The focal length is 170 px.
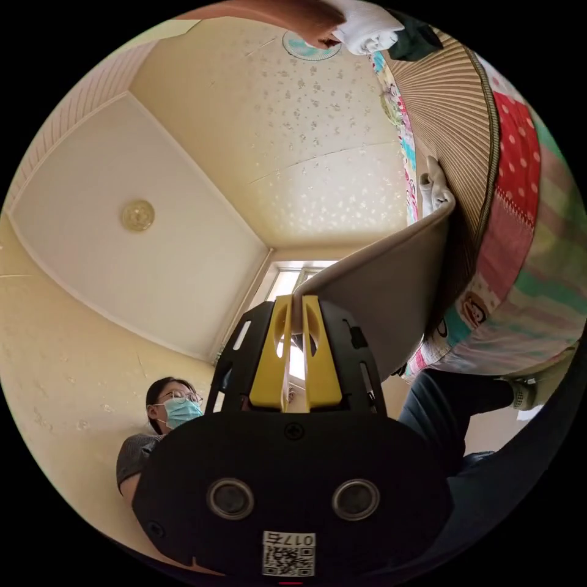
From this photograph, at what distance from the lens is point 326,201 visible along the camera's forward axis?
183.4 cm

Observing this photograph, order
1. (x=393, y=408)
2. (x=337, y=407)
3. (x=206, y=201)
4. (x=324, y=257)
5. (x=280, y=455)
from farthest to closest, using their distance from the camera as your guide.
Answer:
(x=324, y=257), (x=206, y=201), (x=393, y=408), (x=337, y=407), (x=280, y=455)

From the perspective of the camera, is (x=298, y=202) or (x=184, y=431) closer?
(x=184, y=431)

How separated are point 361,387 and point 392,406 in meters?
1.874

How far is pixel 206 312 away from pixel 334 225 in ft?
7.091

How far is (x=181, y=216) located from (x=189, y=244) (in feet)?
1.237

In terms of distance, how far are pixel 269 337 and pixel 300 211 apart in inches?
92.01

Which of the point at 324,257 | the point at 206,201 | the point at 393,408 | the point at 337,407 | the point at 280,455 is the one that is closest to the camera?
the point at 280,455

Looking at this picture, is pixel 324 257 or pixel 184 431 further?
pixel 324 257

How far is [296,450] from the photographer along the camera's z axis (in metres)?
0.040

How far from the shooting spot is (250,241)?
2627 millimetres

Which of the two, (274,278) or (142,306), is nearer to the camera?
(142,306)

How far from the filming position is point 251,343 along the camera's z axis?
0.080 metres

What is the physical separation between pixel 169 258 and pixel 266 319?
229.2 cm

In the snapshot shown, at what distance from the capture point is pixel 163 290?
175.7 centimetres

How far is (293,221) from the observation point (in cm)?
229.2

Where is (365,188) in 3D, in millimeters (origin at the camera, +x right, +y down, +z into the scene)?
(753, -1196, 1513)

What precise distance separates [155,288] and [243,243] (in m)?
1.435

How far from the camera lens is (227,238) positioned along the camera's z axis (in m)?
2.293

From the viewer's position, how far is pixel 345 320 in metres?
0.094

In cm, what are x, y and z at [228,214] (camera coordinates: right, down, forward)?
(-95.9, -123.8, 218.8)

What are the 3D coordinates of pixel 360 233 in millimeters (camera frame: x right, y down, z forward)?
(895, -924, 2161)

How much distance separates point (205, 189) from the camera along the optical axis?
5.907 feet
